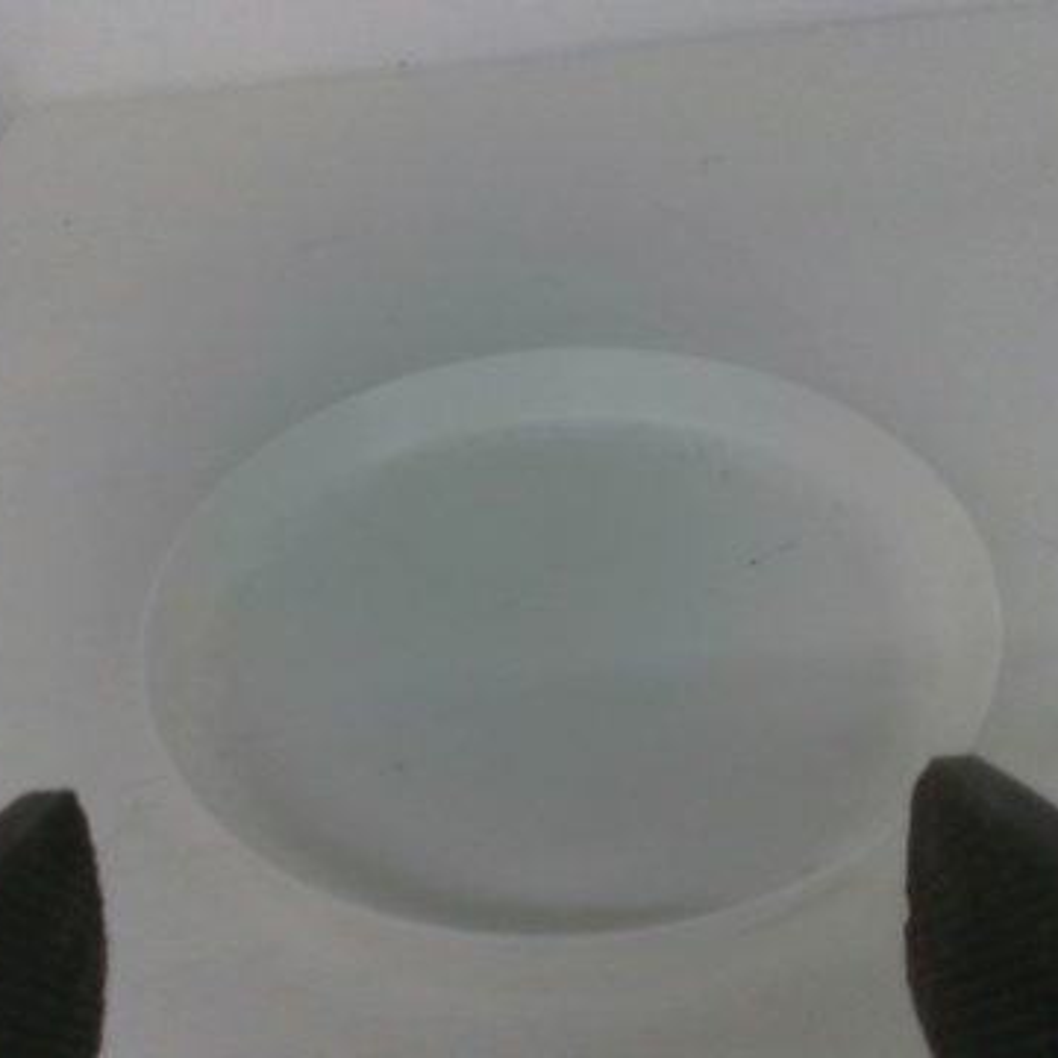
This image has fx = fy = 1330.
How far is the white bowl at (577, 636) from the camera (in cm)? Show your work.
Actual span ≈ 18.5 cm
Opposite edges: (145, 642), (997, 642)
Span in the image = 997 - 145 = 852 px
Distance from the camera = focal length * actual span / span in the image = 1330 * 18.5 / 852 = 28.9 cm
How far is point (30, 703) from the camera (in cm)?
30.8
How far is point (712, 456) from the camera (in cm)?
35.3
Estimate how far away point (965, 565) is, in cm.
30.3
